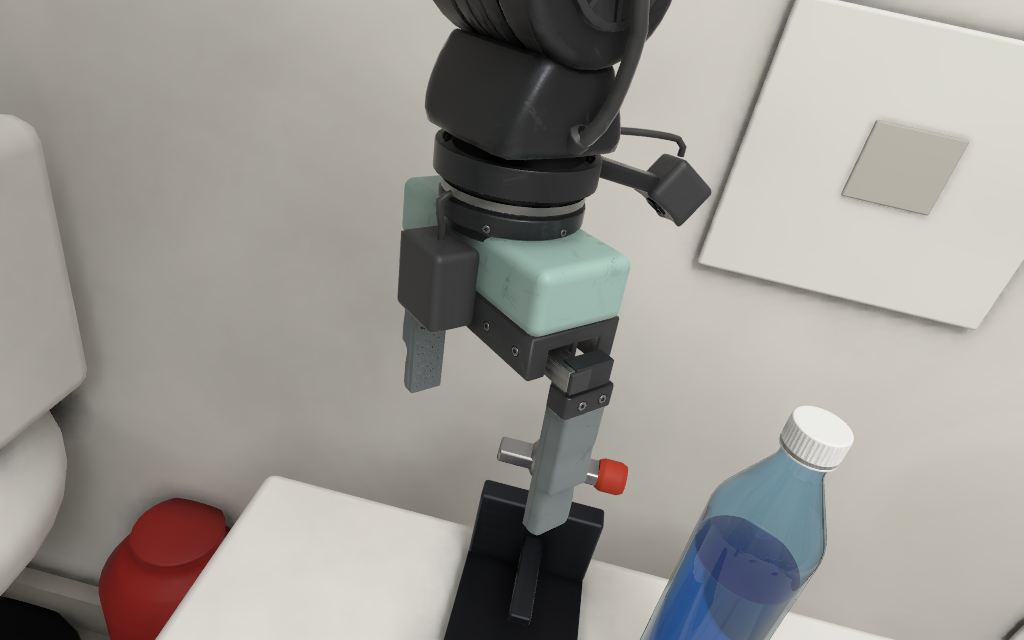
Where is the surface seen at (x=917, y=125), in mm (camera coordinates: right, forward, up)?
(346, 560, 166)

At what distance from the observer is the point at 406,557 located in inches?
21.92

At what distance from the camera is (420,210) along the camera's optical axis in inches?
11.88

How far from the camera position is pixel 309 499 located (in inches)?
23.18

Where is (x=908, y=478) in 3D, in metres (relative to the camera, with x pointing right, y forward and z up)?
(0.460, 0.762, -0.184)

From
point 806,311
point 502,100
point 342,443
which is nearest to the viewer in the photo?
point 502,100

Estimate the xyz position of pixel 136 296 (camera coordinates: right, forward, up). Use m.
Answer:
(-0.468, 0.818, 0.029)

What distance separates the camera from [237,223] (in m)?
0.740

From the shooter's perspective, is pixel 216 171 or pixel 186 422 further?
pixel 186 422

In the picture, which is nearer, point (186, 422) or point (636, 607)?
point (636, 607)

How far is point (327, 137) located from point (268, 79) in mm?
77

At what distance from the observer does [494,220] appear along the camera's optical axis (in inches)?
10.05

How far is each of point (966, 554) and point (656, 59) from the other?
70.8 centimetres

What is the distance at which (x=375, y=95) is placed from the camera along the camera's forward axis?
25.20 inches

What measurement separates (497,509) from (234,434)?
1.777 feet

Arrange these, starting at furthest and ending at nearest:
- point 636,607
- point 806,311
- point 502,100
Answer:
point 806,311
point 636,607
point 502,100

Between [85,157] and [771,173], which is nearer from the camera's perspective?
[771,173]

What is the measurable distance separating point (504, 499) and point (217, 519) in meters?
0.655

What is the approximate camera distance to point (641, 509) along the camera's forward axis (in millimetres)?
856

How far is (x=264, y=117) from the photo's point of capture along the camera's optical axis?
671 millimetres

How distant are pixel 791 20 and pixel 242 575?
0.627 metres

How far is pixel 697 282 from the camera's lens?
2.239 ft

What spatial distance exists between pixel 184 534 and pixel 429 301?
87.1 centimetres
